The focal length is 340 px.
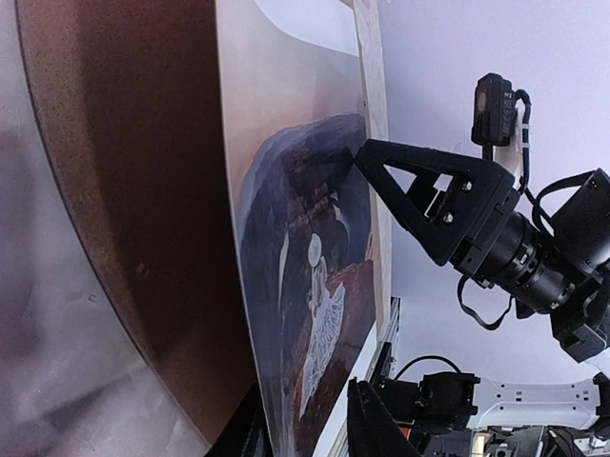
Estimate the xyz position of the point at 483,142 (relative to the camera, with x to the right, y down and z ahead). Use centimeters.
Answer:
(13.5, -6.6, 22.6)

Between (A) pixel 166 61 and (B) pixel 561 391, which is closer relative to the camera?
(A) pixel 166 61

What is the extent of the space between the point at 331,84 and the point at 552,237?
206mm

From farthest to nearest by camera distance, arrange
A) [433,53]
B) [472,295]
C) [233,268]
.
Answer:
[472,295] → [433,53] → [233,268]

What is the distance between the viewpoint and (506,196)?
0.171 metres

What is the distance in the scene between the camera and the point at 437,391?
403 mm

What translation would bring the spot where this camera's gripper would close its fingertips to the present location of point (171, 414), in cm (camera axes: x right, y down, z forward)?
(-5.2, 1.9, 1.2)

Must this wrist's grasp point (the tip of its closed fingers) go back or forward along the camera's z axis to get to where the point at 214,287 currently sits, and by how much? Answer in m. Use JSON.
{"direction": "forward", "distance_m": 0.035}

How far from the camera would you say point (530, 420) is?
13.16 inches

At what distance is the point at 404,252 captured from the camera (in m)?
0.582

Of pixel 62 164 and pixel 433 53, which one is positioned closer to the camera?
pixel 62 164

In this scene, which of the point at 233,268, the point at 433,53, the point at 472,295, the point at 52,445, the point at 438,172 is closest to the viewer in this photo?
the point at 52,445

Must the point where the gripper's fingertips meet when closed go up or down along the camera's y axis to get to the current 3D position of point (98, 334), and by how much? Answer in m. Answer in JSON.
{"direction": "up", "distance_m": 0.020}

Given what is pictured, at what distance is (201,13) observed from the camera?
0.104 m

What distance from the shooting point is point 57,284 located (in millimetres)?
70

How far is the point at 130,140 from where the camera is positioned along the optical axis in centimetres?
8.7

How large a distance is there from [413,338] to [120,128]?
2.253ft

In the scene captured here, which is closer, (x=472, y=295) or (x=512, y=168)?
(x=512, y=168)

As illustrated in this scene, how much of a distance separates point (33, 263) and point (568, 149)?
609mm

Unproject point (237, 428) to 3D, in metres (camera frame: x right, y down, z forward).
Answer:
(-0.016, 0.046, 0.068)

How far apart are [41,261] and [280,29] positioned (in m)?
0.154

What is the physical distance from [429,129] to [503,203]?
0.365 m

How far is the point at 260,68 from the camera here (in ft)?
0.467

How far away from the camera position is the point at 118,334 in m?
0.088

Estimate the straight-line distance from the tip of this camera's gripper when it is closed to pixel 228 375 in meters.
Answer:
0.060

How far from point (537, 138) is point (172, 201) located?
1.754 feet

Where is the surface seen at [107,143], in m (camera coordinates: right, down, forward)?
(-0.055, -0.024, 0.080)
